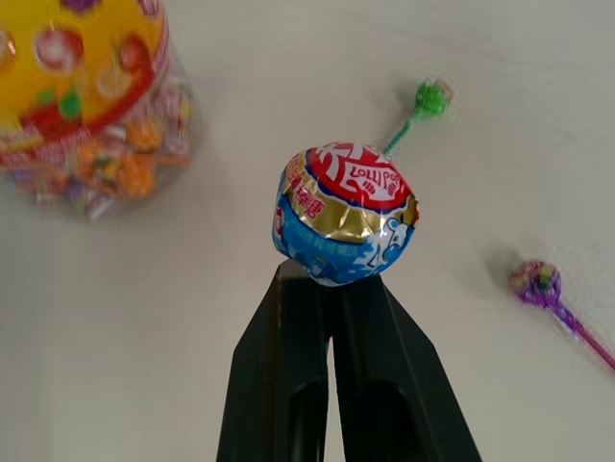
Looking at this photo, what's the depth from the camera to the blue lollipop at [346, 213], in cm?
Roughly 6.7 cm.
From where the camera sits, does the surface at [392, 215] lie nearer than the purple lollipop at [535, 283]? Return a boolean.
True
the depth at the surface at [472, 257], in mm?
Roughly 228 mm from the viewpoint.
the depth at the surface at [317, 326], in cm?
6.8 cm, roughly.
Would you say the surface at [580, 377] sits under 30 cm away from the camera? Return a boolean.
True
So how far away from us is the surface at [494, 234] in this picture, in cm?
About 23.3 cm.
